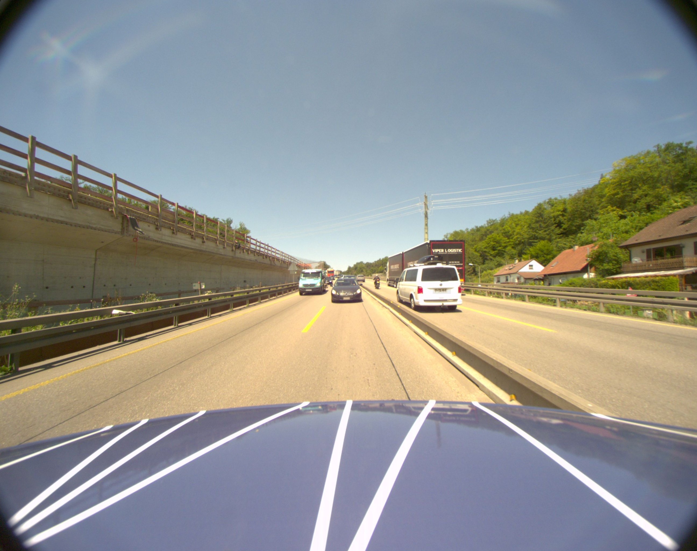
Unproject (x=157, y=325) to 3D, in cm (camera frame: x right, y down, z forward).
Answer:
(-557, 136, 710)

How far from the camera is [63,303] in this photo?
28.5 ft

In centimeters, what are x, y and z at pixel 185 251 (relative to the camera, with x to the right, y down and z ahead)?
(-923, -152, 1372)

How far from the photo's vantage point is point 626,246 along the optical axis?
89.2ft

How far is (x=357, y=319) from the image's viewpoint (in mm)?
9457

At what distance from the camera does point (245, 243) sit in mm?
21479

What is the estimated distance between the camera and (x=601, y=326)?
7.46 metres

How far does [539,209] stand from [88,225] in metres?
90.5

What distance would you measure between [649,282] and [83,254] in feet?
128

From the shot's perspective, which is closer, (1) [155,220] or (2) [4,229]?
(2) [4,229]

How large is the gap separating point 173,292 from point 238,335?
392 inches

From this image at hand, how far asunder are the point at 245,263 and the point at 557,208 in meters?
95.5

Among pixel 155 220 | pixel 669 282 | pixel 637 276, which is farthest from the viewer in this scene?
pixel 637 276

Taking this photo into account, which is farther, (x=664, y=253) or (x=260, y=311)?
(x=664, y=253)

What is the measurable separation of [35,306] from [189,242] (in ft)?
25.6

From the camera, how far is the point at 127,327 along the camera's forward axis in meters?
6.22

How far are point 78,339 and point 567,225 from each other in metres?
95.6

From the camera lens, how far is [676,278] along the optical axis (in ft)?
75.7

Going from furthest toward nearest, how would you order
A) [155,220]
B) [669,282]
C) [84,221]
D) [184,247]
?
1. [669,282]
2. [184,247]
3. [155,220]
4. [84,221]

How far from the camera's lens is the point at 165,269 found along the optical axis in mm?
13617

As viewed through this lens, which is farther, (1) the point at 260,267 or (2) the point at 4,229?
(1) the point at 260,267

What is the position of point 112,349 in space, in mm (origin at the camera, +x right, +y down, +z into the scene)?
(-6037, 1811, 6216)

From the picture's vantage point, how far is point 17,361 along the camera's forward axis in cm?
412
